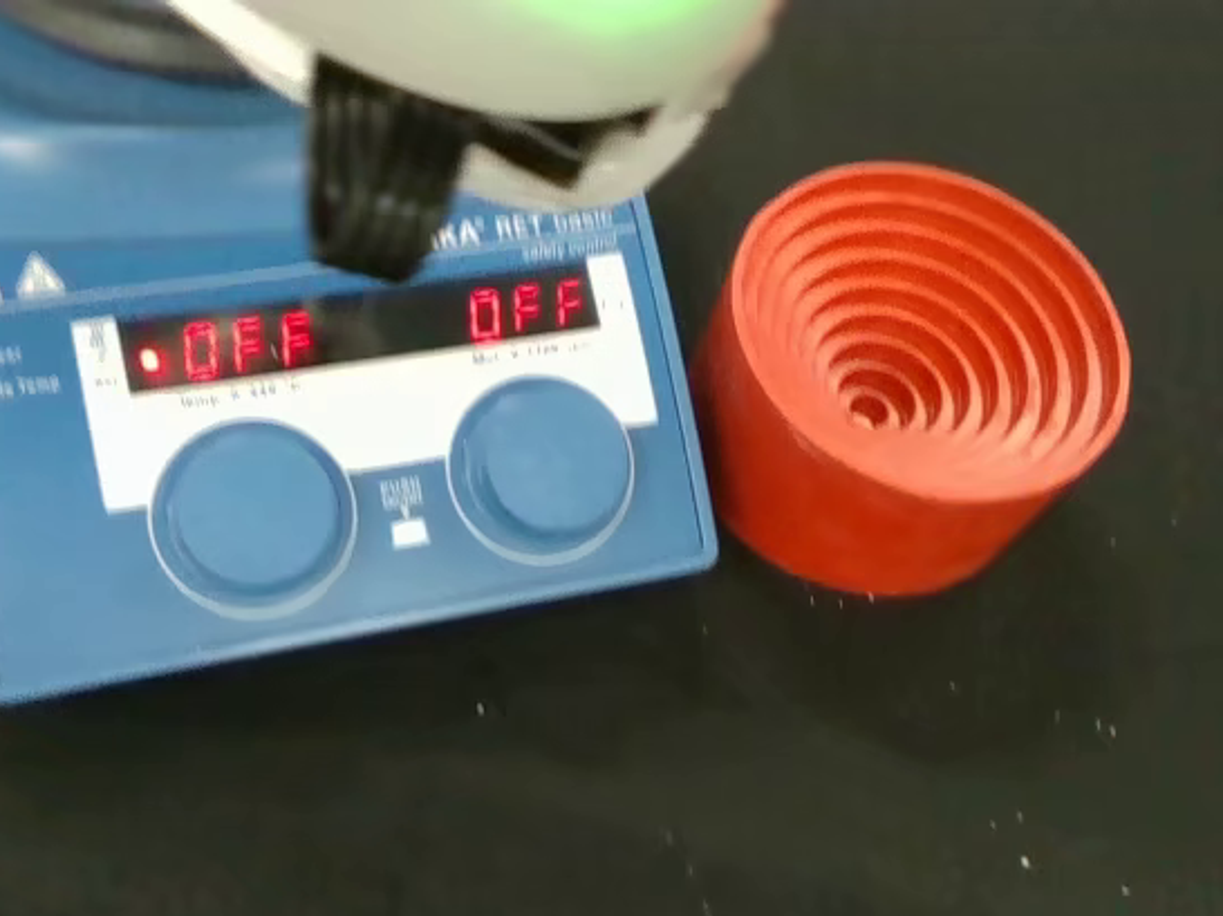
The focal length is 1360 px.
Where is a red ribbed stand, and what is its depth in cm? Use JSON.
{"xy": [921, 372], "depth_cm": 35.1}
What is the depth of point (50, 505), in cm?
27.6
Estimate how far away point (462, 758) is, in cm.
30.3
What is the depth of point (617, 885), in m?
0.296
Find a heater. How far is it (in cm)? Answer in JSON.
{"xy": [307, 449], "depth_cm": 28.6}
